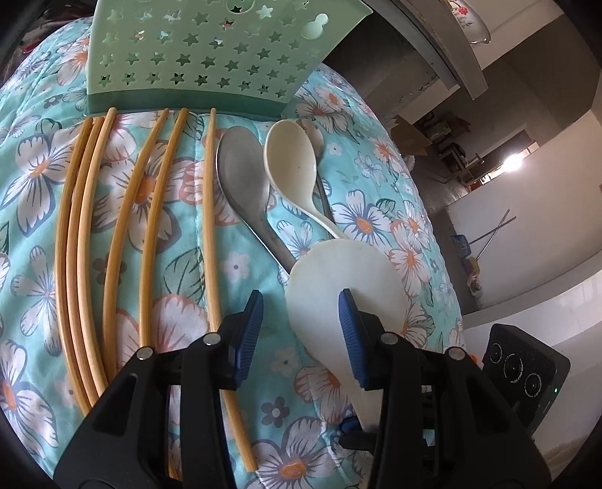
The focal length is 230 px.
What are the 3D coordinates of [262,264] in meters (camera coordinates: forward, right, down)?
(0.133, -0.023, 0.014)

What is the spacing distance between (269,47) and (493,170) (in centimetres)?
456.1

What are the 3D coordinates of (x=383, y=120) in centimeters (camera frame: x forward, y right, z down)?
(54.7, 22.2, -32.5)

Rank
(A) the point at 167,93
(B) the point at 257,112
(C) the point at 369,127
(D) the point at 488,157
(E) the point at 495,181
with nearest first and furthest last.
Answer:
(A) the point at 167,93
(B) the point at 257,112
(C) the point at 369,127
(E) the point at 495,181
(D) the point at 488,157

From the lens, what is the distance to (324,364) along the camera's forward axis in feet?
0.396

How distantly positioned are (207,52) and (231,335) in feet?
0.557

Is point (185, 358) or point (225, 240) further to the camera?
point (225, 240)

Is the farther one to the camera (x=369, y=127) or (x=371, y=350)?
(x=369, y=127)

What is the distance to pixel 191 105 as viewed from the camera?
141 mm

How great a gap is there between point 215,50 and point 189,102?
47mm

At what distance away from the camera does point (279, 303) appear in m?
0.129

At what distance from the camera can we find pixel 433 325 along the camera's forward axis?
7.90 inches

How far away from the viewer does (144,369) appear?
5.4cm

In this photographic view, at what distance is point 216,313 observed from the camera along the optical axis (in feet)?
0.344

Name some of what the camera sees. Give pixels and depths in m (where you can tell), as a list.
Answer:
- flower-print quilted cloth (376,211): 0.216 m
- flat white plastic rice paddle (346,282): 0.124 m
- mint-green star-pierced caddy (211,49)

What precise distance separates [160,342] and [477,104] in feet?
16.038

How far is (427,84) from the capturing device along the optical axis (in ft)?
1.395

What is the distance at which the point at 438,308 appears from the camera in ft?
0.707
